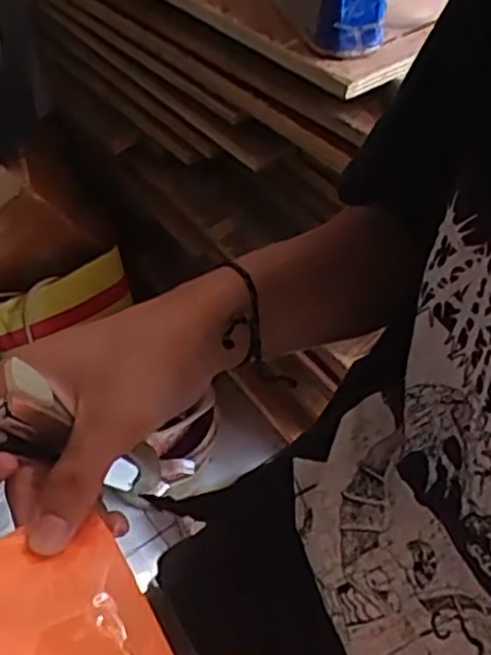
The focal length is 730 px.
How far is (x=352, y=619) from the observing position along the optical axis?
0.41m

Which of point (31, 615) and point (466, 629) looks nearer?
point (31, 615)

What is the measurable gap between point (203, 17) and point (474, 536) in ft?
1.94

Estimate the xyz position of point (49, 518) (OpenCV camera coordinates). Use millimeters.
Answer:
(-76, 74, 278)

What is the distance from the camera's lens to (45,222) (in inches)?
39.68

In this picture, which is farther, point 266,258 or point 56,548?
point 266,258

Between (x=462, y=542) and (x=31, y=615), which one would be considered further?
(x=462, y=542)

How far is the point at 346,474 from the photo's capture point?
410 mm

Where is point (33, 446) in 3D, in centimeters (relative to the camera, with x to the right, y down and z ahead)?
(-8.9, 5.0, 29.9)

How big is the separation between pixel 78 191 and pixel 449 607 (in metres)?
0.80

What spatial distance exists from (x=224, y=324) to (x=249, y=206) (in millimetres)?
538

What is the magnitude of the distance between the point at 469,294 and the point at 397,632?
19.3 centimetres

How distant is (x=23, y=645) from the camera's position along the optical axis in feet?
0.83

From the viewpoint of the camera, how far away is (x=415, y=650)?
388 mm

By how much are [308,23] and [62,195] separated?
46.9cm

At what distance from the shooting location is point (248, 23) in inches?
27.74

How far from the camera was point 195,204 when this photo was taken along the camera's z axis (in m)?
0.89

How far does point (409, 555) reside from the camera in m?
0.40

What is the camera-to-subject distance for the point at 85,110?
0.98 meters

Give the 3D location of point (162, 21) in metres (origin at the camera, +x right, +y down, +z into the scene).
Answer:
(-0.094, -0.342, 0.819)

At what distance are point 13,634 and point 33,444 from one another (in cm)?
7.6
